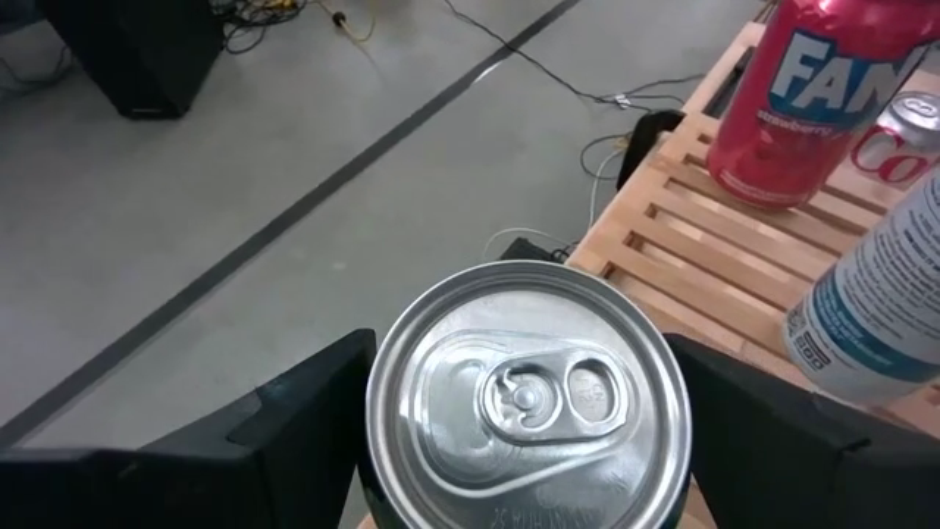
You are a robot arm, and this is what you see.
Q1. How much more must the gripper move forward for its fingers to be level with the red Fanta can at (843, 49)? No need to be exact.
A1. 12cm forward.

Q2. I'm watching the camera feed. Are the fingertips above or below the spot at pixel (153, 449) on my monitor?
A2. In the camera image, the fingertips are above the spot at pixel (153, 449).

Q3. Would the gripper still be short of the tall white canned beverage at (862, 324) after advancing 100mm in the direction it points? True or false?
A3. False.

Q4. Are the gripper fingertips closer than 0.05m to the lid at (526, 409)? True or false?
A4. True.

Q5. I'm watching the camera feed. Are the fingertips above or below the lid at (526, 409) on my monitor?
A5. The fingertips appear above the lid at (526, 409) in the image.

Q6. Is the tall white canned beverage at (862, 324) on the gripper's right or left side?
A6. Pretty sure it's right.

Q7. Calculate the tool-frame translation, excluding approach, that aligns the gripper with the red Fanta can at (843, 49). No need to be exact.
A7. Aligning the claw with the red Fanta can at (843, 49) in the gripper frame takes 14cm to the right and 7cm up.

